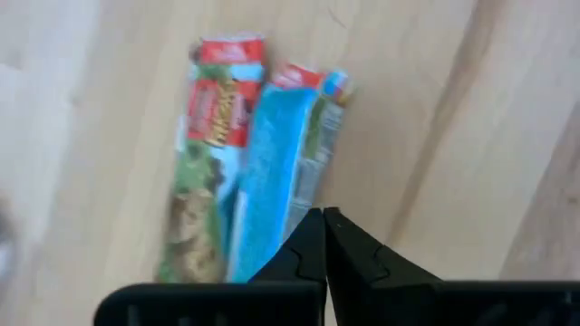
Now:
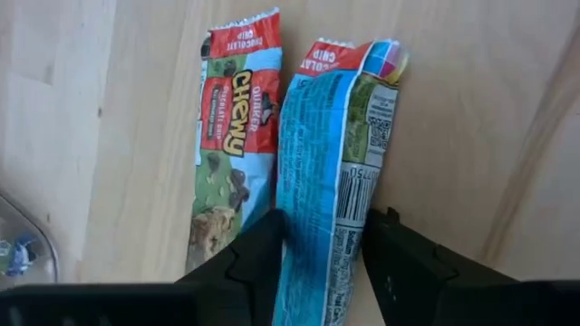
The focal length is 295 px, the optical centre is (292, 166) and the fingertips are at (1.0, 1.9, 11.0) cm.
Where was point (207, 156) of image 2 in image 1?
[189, 145]
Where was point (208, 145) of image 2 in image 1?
[193, 136]
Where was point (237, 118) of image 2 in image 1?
[222, 117]
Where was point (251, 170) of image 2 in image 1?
[229, 160]
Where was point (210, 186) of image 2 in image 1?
[189, 170]
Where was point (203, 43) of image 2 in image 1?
[194, 49]
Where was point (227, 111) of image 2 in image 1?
[212, 110]
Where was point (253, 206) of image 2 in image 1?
[228, 188]
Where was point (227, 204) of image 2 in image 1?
[203, 186]
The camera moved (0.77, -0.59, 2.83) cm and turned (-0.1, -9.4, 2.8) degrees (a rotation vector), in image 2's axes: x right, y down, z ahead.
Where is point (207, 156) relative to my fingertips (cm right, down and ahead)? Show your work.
Match in image 1: (189, 145)
Lens distortion: small
Corrected for the turn = (189, 145) rotated by (0.1, 9.4, -2.8) degrees = (240, 149)
Parallax in x = 240 - 207 = 33 px
Pixels from centre = 240 - 292 = -52 px
Depth = (focal length · move right - pixels from centre · move ahead) / parallax = (295 · 0.77 - (-52) · 2.83) / 33 = (227.15 - (-147.16)) / 33 = 374.31 / 33 = 11.3 cm
Right of the camera = (x - centre x) · depth / focal length = (207 - 292) · 11.3 / 295 = -3.3 cm
Down from the camera = (y - centre y) · depth / focal length = (156 - 166) · 11.3 / 295 = -0.4 cm
From the fingertips = (right, down, depth) - fingertips = (-3.3, -0.4, 11.3) - (1.0, 1.9, 11.0) = (-4.3, -2.3, 0.3) cm
If I closed now, would that point be between the fingertips? no
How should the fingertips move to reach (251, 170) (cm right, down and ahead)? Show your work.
Match in image 1: (229, 160)
Lens distortion: small
Corrected for the turn = (229, 160) rotated by (0.1, 9.4, -2.8) degrees = (278, 161)
Parallax in x = 278 - 251 = 27 px
Pixels from centre = 278 - 292 = -14 px
Depth = (focal length · move right - pixels from centre · move ahead) / parallax = (295 · 0.77 - (-14) · 2.83) / 27 = (227.15 - (-39.62)) / 27 = 266.77 / 27 = 9.9 cm
Right of the camera = (x - centre x) · depth / focal length = (251 - 292) · 9.9 / 295 = -1.4 cm
Down from the camera = (y - centre y) · depth / focal length = (170 - 166) · 9.9 / 295 = 0.1 cm
From the fingertips = (right, down, depth) - fingertips = (-1.4, 0.1, 9.9) - (1.0, 1.9, 11.0) = (-2.4, -1.8, -1.1) cm
If I closed now, would that point be between the fingertips? no
